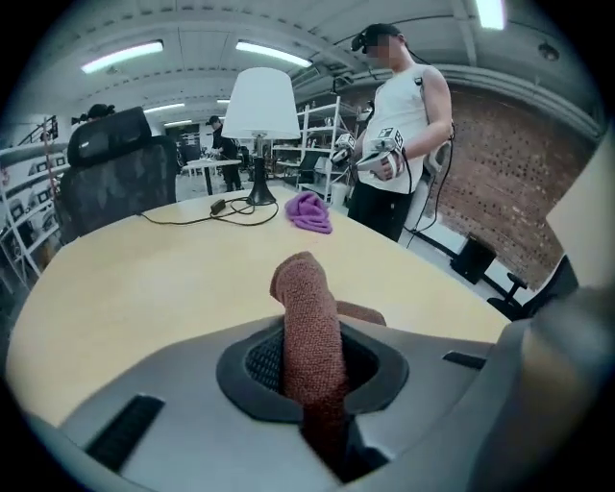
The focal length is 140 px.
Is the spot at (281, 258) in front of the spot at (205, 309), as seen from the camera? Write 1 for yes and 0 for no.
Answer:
0
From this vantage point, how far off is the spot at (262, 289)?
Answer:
0.181 m
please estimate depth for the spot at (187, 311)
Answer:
0.135 m
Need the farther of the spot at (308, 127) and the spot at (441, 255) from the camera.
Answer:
the spot at (308, 127)
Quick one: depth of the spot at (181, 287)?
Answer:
0.160 m
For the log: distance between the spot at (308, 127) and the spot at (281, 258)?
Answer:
3.794 m
